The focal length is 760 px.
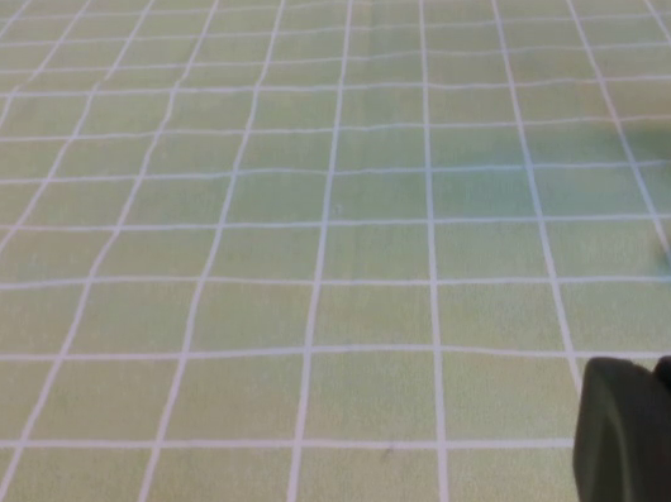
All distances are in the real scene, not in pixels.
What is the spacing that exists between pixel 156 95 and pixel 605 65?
0.856 ft

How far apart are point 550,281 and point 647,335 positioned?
0.043 m

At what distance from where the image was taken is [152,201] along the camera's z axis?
37.4cm

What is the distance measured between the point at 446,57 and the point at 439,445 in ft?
0.911

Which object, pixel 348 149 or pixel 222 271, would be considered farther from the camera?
pixel 348 149

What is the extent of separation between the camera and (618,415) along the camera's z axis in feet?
0.302

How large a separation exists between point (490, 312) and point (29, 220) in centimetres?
22.3

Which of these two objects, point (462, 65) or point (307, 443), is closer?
point (307, 443)

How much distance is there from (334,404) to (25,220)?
0.191m

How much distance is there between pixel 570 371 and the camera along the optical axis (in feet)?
0.895

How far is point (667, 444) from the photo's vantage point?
82 millimetres

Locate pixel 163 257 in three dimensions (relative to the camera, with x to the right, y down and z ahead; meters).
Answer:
(-0.076, 0.003, 0.341)

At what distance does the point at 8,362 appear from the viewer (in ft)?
0.988

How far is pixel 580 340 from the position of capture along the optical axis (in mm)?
283

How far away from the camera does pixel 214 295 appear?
0.320 meters

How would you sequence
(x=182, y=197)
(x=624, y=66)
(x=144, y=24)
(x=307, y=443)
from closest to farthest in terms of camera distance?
(x=307, y=443) → (x=182, y=197) → (x=624, y=66) → (x=144, y=24)

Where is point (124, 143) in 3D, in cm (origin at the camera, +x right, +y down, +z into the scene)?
(-11.4, -5.8, 41.7)

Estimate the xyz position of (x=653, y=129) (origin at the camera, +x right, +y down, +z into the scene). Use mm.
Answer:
(160, -61, 384)

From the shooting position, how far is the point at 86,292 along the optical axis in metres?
0.327

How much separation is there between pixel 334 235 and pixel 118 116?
17.2 centimetres

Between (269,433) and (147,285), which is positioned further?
(147,285)

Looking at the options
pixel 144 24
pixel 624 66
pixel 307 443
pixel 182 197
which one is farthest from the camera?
pixel 144 24

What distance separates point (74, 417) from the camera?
27.7cm
